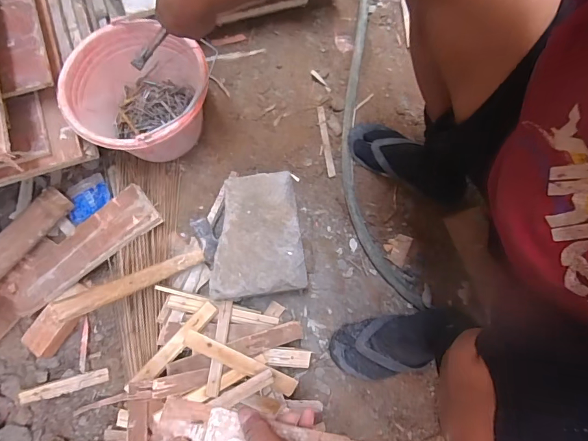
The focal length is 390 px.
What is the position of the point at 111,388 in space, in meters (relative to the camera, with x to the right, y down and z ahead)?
(-0.337, 0.309, 0.722)

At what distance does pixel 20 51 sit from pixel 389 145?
2.262ft

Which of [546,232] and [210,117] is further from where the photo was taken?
[210,117]

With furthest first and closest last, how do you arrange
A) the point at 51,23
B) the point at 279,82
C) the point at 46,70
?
the point at 279,82 → the point at 51,23 → the point at 46,70

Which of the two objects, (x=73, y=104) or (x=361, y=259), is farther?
(x=361, y=259)

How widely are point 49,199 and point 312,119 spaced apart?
554mm

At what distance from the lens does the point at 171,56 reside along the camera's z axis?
2.402 ft

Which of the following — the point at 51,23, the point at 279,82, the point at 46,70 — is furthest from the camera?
the point at 279,82

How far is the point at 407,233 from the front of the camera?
80.3cm

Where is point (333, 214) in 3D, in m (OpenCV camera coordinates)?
(0.082, -0.013, 0.820)

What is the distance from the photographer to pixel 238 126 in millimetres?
842

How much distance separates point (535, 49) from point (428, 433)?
24.96 inches

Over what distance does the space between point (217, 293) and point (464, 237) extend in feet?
1.588

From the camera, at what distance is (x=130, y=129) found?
0.791m

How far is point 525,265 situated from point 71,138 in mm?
712

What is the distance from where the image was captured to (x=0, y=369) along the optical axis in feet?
2.414

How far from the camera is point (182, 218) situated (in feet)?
2.608

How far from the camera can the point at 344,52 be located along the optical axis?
91.9 cm

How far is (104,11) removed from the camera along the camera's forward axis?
89.3 cm

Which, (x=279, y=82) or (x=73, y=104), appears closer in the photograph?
(x=73, y=104)

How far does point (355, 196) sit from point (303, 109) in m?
0.225

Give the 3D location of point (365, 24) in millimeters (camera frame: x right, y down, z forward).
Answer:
(169, -465, 932)

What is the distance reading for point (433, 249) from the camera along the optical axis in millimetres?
787
